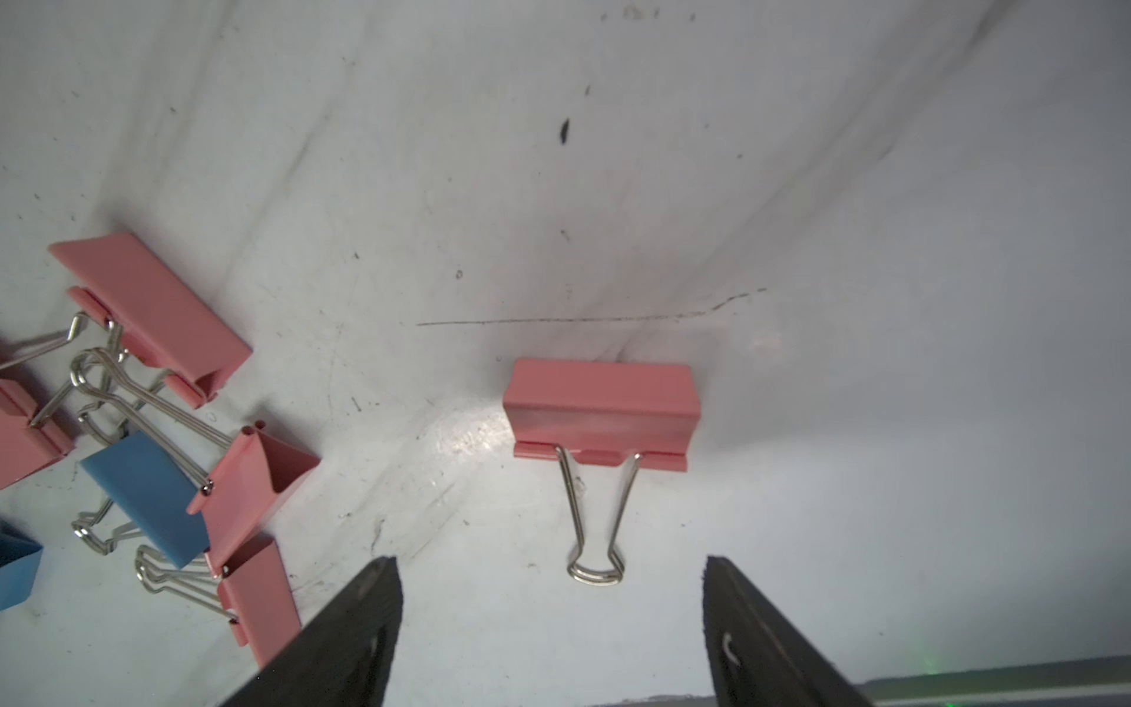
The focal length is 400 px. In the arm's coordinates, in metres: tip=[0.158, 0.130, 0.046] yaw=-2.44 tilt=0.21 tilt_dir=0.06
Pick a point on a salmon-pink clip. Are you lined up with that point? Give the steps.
Salmon-pink clip: pixel (174, 334)
Going straight down, the gripper lands at: (570, 493)
Offset right in the picture ≈ -0.116 m
Offset up in the picture ≈ 0.046 m
Picture right, in the arm's axes = (cos(yaw), sin(yaw)) = (cos(-2.44), sin(-2.44)) = (-0.764, -0.645)
Picture up, in the arm's axes = (-sin(yaw), cos(yaw)) = (0.645, -0.764)
Move = offset right × picture right + offset up × picture up = -0.116 × (-0.764, -0.645) + 0.046 × (0.645, -0.764) = (0.118, 0.040) m
Target = tip + move = (0.158, 0.130) + (0.118, 0.040) = (0.276, 0.170) m
Distance to move = √(0.118² + 0.040²) = 0.125 m
Lined up (within 0.02 m)? 0.125 ≥ 0.02, so no
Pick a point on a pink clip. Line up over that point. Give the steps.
Pink clip: pixel (261, 469)
Going straight down, the gripper lands at: (570, 493)
Offset right in the picture ≈ -0.096 m
Offset up in the picture ≈ 0.005 m
Picture right, in the arm's axes = (cos(yaw), sin(yaw)) = (cos(-2.44), sin(-2.44)) = (-0.764, -0.645)
Picture up, in the arm's axes = (-sin(yaw), cos(yaw)) = (0.645, -0.764)
Move = offset right × picture right + offset up × picture up = -0.096 × (-0.764, -0.645) + 0.005 × (0.645, -0.764) = (0.077, 0.058) m
Target = tip + move = (0.158, 0.130) + (0.077, 0.058) = (0.235, 0.188) m
Distance to move = √(0.077² + 0.058²) = 0.096 m
Lined up to begin with (within 0.02 m)? 0.096 ≥ 0.02, so no
